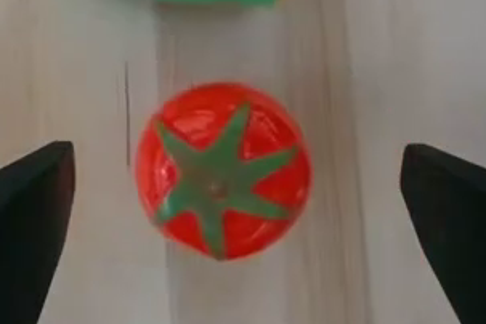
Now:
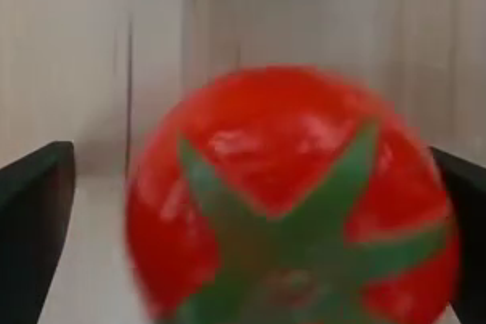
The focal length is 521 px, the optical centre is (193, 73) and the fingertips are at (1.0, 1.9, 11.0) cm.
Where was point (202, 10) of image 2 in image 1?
[169, 56]
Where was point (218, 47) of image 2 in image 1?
[179, 76]
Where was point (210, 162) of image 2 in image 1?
[173, 133]
